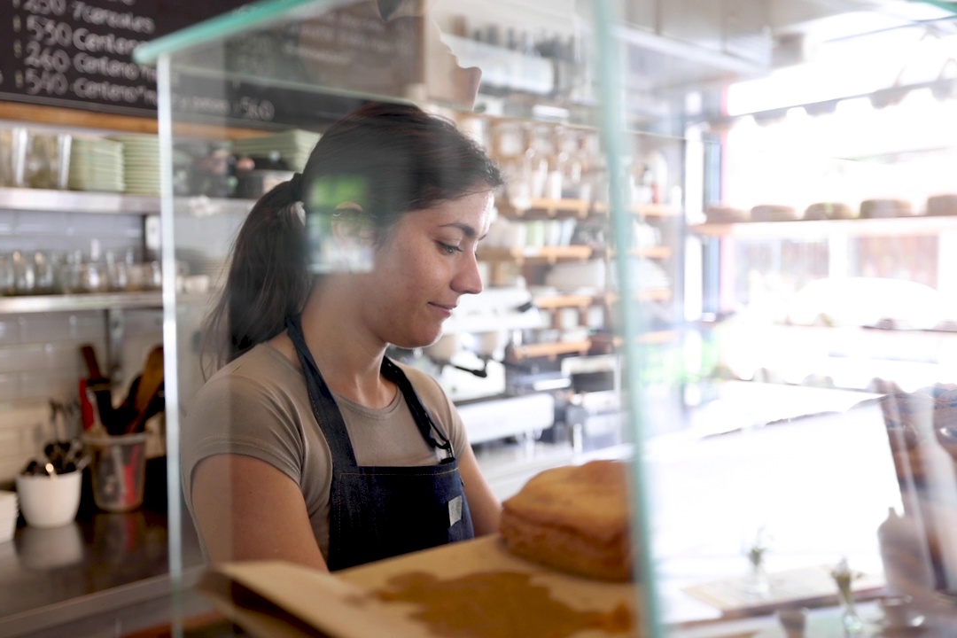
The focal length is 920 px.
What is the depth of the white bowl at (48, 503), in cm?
259.6
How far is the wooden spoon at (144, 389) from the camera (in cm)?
290.6
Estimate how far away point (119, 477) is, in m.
2.74
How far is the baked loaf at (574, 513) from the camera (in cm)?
51.5
